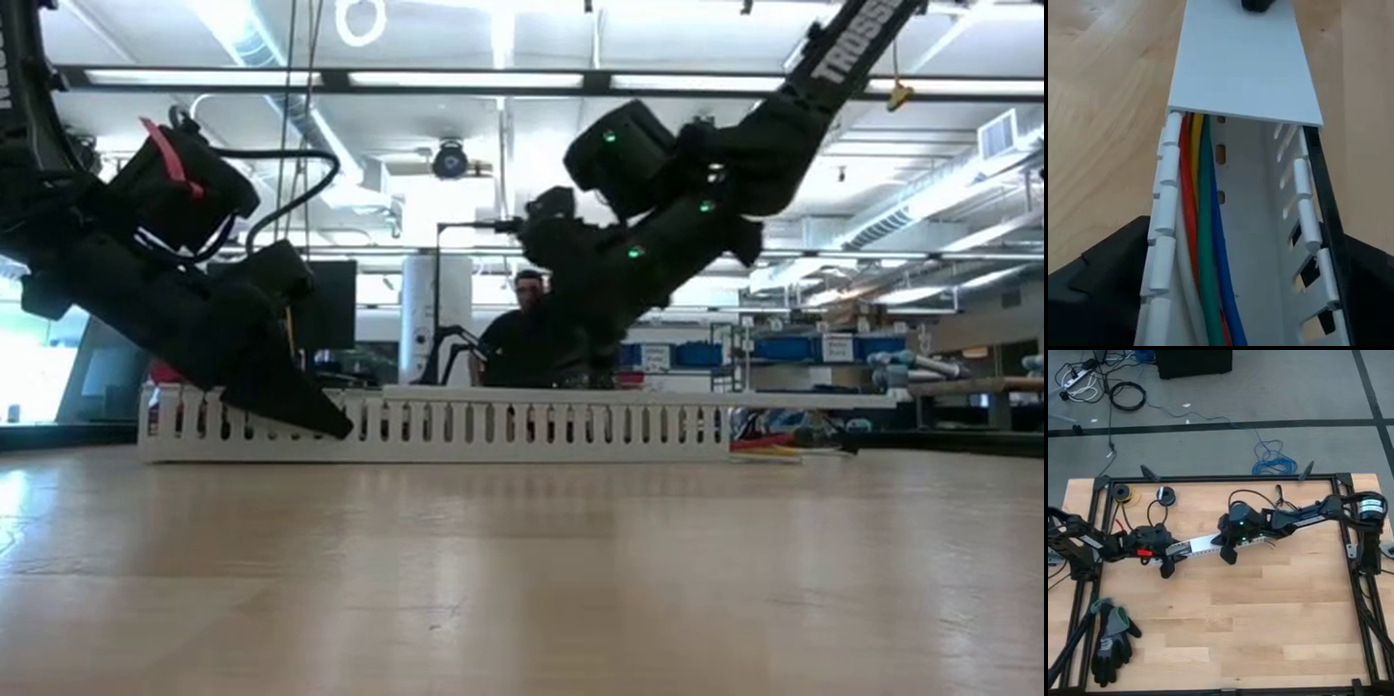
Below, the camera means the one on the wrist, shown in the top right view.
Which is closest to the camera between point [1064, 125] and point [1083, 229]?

point [1083, 229]

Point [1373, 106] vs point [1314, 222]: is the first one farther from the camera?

Yes.

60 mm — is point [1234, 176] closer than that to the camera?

No.

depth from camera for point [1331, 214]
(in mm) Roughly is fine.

84

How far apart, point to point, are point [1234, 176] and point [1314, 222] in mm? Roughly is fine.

58

